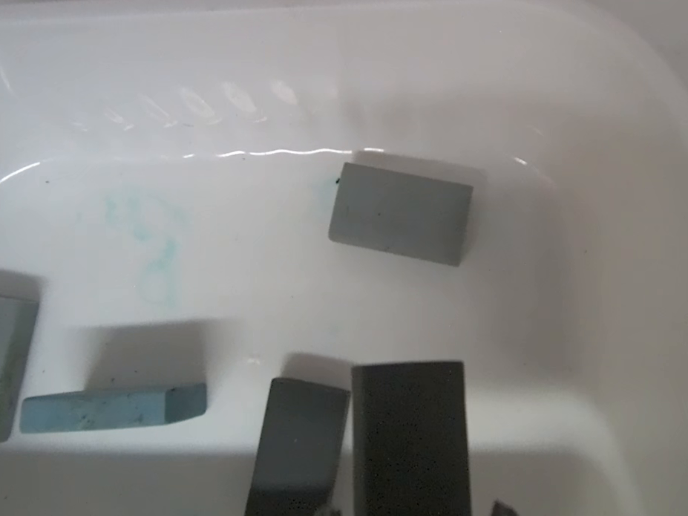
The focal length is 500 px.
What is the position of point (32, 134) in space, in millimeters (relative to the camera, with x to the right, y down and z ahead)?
(-102, -39, 181)

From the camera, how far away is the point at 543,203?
163mm

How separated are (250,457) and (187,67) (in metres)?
0.12

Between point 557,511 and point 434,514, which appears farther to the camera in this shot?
point 557,511

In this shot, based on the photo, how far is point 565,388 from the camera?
6.14 inches

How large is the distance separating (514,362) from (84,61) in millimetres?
156

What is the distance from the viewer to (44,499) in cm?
18.3

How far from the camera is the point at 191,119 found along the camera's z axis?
7.07 inches

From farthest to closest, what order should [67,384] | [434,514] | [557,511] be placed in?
[67,384], [557,511], [434,514]

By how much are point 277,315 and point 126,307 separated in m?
0.05

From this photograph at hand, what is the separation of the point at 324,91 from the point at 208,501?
131 millimetres

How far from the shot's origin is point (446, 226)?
0.16m

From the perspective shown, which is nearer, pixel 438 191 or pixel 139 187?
pixel 438 191

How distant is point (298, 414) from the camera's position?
0.521 ft

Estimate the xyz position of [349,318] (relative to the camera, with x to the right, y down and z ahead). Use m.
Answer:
(0.003, 0.019, 0.171)

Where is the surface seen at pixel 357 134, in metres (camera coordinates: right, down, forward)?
(0.006, -0.040, 0.176)

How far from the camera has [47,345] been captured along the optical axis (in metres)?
0.19

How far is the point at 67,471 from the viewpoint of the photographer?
0.597 ft

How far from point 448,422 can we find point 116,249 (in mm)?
139

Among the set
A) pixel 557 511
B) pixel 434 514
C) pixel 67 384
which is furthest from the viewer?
pixel 67 384

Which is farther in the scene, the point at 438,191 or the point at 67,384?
the point at 67,384

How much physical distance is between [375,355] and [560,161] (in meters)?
0.09

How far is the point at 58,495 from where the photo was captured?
182 mm
